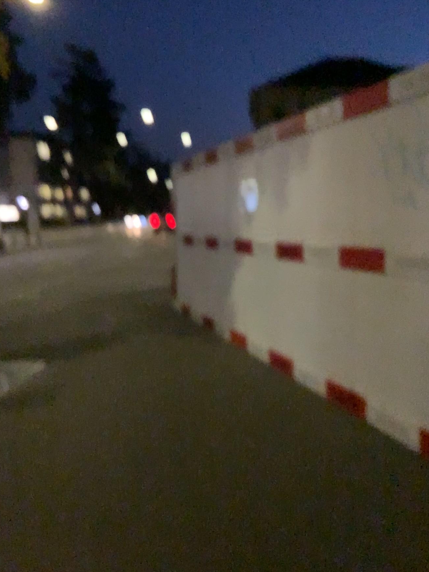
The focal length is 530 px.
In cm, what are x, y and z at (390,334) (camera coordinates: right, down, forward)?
(106, 29, 322)

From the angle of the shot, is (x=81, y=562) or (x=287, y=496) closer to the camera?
(x=81, y=562)

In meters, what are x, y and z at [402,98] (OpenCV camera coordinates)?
(1.06, -1.06, 2.99)

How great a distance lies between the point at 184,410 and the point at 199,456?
2.58 ft

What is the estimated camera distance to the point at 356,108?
11.2ft

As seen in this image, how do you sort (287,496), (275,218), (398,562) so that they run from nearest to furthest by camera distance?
(398,562)
(287,496)
(275,218)

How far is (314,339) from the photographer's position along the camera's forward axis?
4092mm

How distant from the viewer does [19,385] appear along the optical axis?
14.7 ft

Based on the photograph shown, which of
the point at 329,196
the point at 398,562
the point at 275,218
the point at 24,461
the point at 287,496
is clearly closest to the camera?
the point at 398,562

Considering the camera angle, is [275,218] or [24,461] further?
[275,218]

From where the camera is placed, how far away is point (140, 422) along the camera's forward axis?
3585 mm

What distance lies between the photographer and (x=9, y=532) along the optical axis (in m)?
2.34

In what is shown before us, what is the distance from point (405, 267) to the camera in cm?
307

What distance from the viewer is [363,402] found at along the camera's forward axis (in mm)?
3508

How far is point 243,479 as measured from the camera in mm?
2777

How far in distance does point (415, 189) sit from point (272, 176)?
190 cm

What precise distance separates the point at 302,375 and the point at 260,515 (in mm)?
1948

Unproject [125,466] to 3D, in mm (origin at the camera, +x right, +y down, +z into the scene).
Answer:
(-484, 982, 2935)

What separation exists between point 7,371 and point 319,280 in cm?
300

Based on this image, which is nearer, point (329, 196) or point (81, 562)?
point (81, 562)

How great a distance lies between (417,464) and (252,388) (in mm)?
1607

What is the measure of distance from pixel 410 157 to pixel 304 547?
2.07 meters

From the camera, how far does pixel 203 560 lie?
6.96 feet
